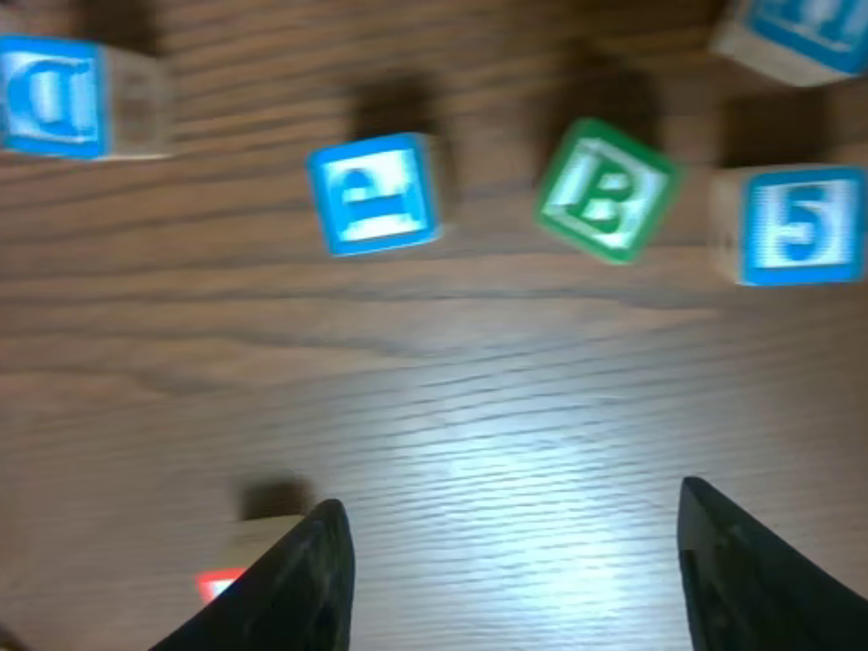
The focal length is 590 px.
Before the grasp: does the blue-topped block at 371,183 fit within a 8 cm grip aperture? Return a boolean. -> true
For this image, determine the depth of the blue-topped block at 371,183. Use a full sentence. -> Relative to the camera, the blue-topped block at 371,183 sits at a depth of 15.9 cm.
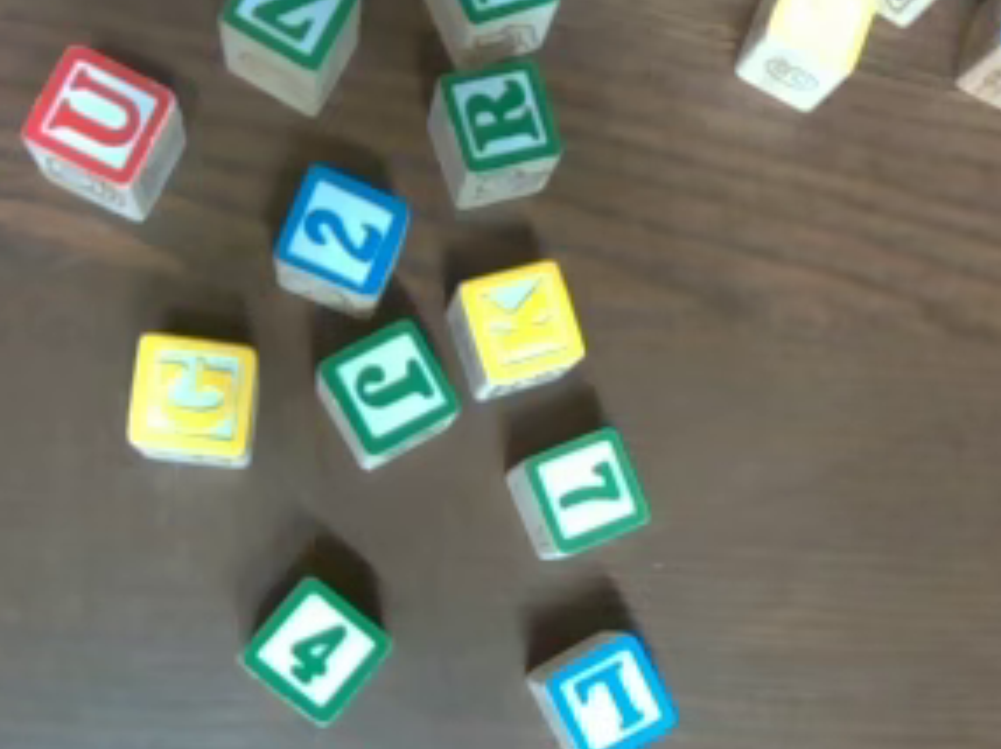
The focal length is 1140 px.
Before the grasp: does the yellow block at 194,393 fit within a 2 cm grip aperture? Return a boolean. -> false
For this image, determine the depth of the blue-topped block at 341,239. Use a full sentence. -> Relative to the camera, the blue-topped block at 341,239 sits at a depth of 31.4 cm.
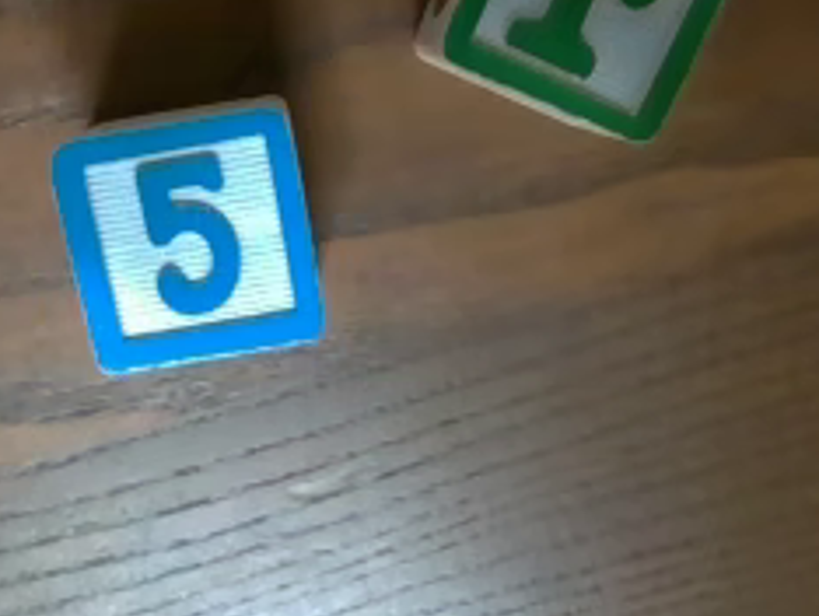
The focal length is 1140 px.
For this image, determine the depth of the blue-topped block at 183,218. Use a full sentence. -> Relative to the camera, the blue-topped block at 183,218 sits at a depth of 14.1 cm.
